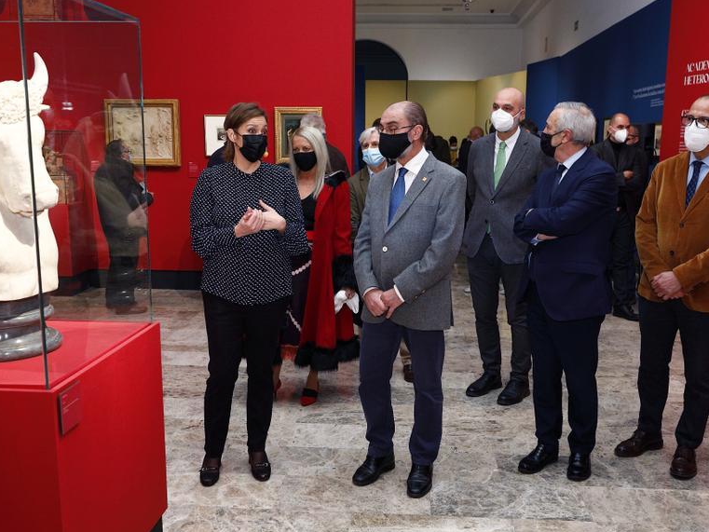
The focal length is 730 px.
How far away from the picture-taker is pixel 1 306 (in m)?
2.27

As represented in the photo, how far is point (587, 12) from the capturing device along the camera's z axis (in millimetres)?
12162

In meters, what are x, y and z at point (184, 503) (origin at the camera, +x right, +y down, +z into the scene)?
(-0.83, 1.16, 3.58)

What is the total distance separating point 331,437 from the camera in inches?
174

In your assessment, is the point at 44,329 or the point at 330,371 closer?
the point at 44,329

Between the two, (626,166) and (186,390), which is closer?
(186,390)

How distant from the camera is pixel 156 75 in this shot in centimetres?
866

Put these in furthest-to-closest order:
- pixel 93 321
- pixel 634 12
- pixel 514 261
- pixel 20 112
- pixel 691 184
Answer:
pixel 634 12
pixel 514 261
pixel 691 184
pixel 93 321
pixel 20 112

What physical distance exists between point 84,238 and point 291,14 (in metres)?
6.52

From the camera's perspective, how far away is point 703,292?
3.74m

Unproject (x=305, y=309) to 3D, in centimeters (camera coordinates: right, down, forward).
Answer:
(-33, 29, 487)

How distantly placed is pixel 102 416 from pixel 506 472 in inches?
91.5

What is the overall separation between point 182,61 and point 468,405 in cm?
562

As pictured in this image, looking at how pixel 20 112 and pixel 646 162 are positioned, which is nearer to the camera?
pixel 20 112

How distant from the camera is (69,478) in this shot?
2.22m

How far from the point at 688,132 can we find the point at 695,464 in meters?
1.77

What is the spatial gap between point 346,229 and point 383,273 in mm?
1249

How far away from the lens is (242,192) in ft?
11.4

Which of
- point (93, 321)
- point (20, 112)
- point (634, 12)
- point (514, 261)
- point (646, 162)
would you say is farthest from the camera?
point (634, 12)

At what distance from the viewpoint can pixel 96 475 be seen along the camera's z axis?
241 cm

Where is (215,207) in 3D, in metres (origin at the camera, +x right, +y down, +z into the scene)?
(-0.66, -0.28, 3.49)

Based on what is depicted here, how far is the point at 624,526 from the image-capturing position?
3359 mm

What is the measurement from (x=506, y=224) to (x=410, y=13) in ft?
46.2
